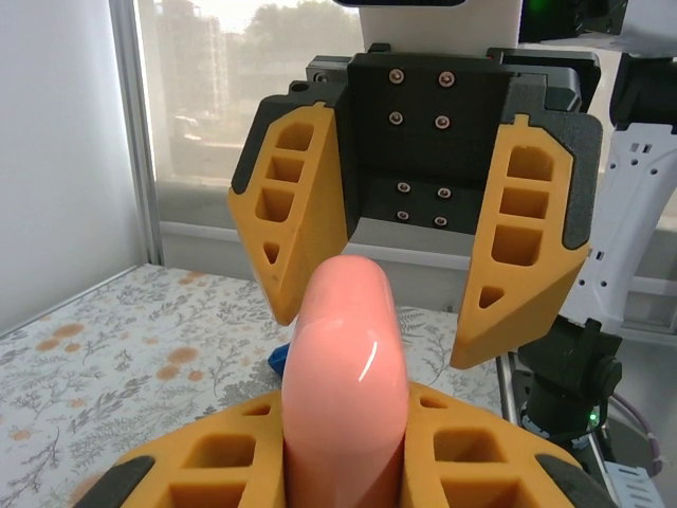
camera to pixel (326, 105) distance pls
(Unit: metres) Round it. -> 0.13 m.
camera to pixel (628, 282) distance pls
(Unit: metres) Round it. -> 0.38 m.
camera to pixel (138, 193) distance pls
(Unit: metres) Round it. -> 0.89 m.
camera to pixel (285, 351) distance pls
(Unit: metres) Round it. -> 0.55 m.
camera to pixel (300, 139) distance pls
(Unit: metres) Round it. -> 0.13 m.
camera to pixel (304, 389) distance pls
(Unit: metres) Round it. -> 0.06 m.
